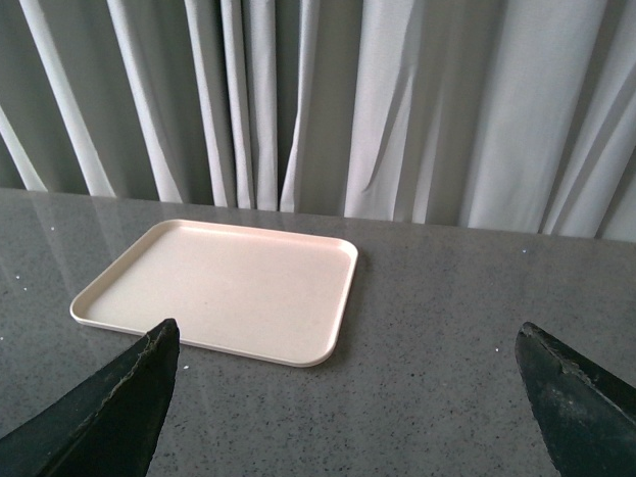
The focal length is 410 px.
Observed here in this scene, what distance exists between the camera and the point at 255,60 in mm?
539

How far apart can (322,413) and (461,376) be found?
142 millimetres

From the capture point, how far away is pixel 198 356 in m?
0.41

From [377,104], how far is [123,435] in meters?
0.51

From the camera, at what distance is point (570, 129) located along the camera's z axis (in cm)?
51.1

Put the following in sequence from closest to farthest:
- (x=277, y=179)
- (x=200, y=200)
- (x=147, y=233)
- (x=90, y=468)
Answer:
(x=90, y=468), (x=147, y=233), (x=277, y=179), (x=200, y=200)

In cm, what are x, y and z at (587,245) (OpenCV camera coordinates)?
(39.3, 1.0, 59.1)

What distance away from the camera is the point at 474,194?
1.992ft

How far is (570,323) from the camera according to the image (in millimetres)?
453

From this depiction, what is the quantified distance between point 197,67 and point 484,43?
1.232 ft

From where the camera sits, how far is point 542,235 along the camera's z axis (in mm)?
616

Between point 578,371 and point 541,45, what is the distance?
1.634 feet

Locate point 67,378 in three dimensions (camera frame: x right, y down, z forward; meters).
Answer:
(-0.241, 0.135, 0.385)

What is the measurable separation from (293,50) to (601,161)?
1.390 ft

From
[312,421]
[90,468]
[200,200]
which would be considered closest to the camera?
[90,468]

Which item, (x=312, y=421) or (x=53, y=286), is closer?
(x=312, y=421)

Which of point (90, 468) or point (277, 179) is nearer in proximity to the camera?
point (90, 468)

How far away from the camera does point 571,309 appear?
471 millimetres

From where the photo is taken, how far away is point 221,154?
0.63 metres

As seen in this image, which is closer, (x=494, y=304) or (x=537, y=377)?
(x=537, y=377)

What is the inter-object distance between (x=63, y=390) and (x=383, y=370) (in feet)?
0.99

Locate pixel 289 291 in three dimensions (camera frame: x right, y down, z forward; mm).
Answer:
(-35, 65, 496)

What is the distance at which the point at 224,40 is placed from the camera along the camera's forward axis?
21.50 inches
